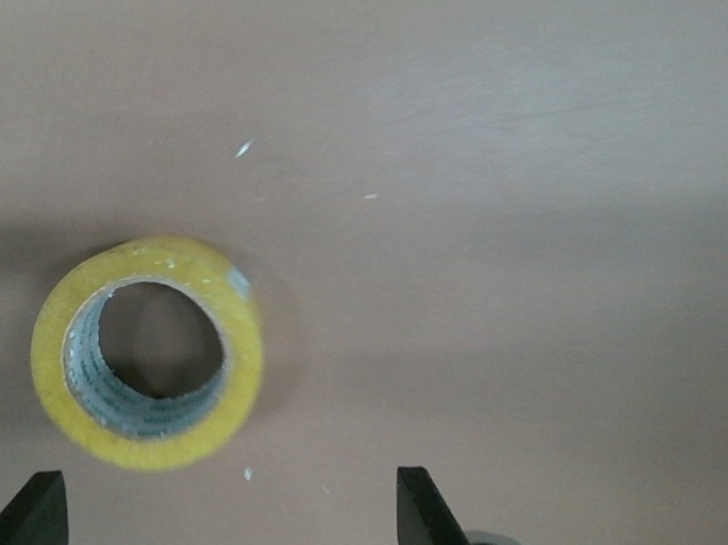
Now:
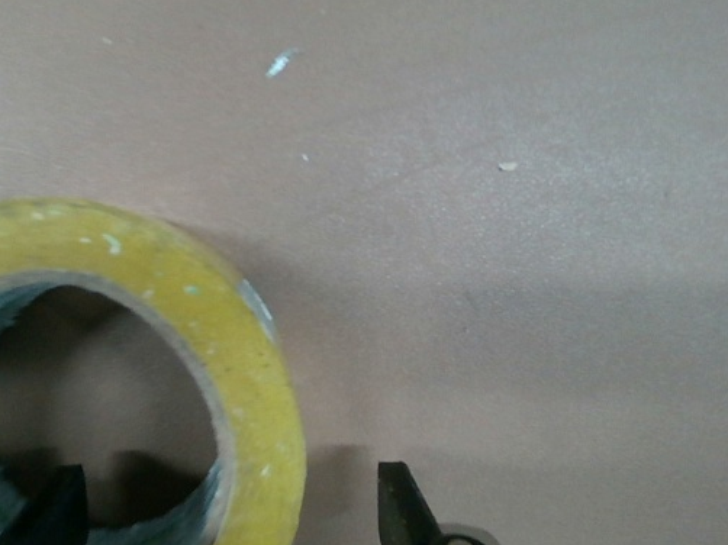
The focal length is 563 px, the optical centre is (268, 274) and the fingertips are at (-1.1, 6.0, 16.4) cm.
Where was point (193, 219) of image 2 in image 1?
[202, 235]
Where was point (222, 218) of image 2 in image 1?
[217, 232]
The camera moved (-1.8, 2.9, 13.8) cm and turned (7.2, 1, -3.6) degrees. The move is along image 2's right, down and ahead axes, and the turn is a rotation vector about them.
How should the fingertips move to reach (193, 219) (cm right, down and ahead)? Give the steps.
In image 1: (202, 235)
Lens distortion: small
Corrected for the turn = (202, 235) rotated by (-7.2, -1, 3.6) degrees = (192, 301)
Shift in y = 301 - 219 = 82 px
Pixels from centre = 301 - 274 = 27 px
Depth = (focal length × move down - pixels from centre × move ahead) / shift = (563 × 2.9 - 27 × 13.8) / 82 = (1632.7 - 372.6) / 82 = 1260.1 / 82 = 15.4 cm
Right of the camera = (x - centre x) × depth / focal length = (193 - 268) × 15.4 / 563 = -2.1 cm
Down from the camera = (y - centre y) × depth / focal length = (219 - 274) × 15.4 / 563 = -1.5 cm
Offset = (right, down, depth) - fingertips = (-2.1, -1.5, 15.4) - (-1.1, 6.0, 16.4) = (-1.0, -7.5, -1.0) cm
If I closed now, would that point be between the fingertips? no
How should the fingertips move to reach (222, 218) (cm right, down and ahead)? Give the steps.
In image 1: (217, 232)
Lens distortion: small
Corrected for the turn = (217, 232) rotated by (-7.2, -1, 3.6) degrees = (208, 299)
Shift in y = 299 - 218 = 81 px
Pixels from centre = 299 - 274 = 25 px
Depth = (focal length × move down - pixels from centre × move ahead) / shift = (563 × 2.9 - 25 × 13.8) / 81 = (1632.7 - 345) / 81 = 1287.7 / 81 = 15.9 cm
Right of the camera = (x - centre x) × depth / focal length = (222 - 268) × 15.9 / 563 = -1.3 cm
Down from the camera = (y - centre y) × depth / focal length = (218 - 274) × 15.9 / 563 = -1.6 cm
Offset = (right, down, depth) - fingertips = (-1.3, -1.6, 15.9) - (-1.1, 6.0, 16.4) = (-0.2, -7.6, -0.5) cm
If I closed now, would that point be between the fingertips? no
